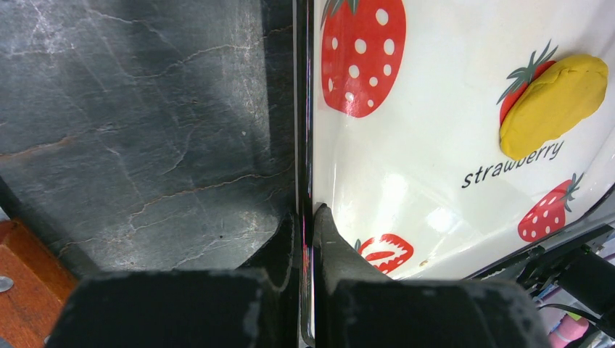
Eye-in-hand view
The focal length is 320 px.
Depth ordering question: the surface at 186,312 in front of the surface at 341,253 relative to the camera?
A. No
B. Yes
B
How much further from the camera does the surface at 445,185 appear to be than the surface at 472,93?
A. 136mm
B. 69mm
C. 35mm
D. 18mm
C
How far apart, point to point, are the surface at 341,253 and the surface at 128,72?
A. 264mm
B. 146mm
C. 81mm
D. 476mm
C
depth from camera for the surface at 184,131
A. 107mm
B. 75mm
A
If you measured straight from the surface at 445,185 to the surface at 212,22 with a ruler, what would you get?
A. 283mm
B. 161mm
B
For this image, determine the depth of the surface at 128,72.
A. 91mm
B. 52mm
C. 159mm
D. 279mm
A
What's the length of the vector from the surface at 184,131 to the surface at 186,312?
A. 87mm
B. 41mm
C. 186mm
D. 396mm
A
